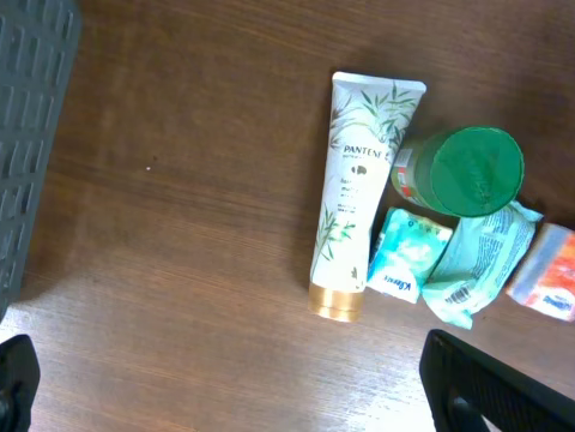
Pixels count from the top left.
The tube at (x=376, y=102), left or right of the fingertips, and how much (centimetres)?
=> About 12.1cm to the right.
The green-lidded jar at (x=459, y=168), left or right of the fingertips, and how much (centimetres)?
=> About 16.1cm to the right.
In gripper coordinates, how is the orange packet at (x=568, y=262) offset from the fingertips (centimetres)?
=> Move the gripper 27.1cm to the right, 9.7cm down and 19.3cm forward.
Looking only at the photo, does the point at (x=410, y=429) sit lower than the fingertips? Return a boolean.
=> True.
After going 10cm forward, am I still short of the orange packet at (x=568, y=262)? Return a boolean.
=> true
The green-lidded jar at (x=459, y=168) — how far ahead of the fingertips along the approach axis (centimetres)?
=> It's 19.1cm.
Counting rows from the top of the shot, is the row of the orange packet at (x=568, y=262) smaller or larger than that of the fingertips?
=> The row number is smaller for the orange packet at (x=568, y=262).
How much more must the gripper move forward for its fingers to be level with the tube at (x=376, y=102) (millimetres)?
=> Something like 265mm.
